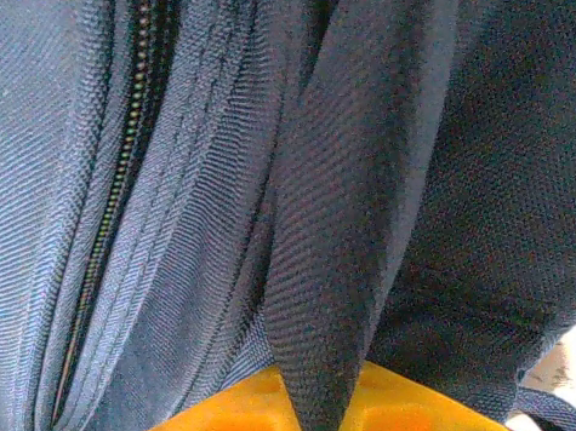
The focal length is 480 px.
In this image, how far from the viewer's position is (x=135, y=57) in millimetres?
85

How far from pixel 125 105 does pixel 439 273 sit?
0.07 metres

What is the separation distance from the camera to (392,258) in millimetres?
70

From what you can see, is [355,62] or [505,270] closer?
[355,62]

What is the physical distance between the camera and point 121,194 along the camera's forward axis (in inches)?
4.03

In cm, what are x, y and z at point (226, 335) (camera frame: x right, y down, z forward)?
(-1.4, 2.6, 10.5)

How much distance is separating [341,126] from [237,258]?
0.133 ft

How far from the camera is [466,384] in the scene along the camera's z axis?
0.341 ft

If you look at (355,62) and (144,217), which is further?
(144,217)

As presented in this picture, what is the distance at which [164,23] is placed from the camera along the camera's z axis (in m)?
0.08

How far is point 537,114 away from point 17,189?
0.376 ft

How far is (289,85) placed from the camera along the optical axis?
3.20 inches

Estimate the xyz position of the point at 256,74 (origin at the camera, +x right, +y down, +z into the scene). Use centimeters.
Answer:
(-0.6, -2.6, 8.7)

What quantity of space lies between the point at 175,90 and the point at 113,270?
4.9 centimetres

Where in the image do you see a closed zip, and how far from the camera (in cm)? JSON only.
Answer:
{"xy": [120, 156], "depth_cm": 9.6}

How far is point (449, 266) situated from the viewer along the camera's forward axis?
10.5cm

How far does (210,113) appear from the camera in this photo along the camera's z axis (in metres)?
0.09
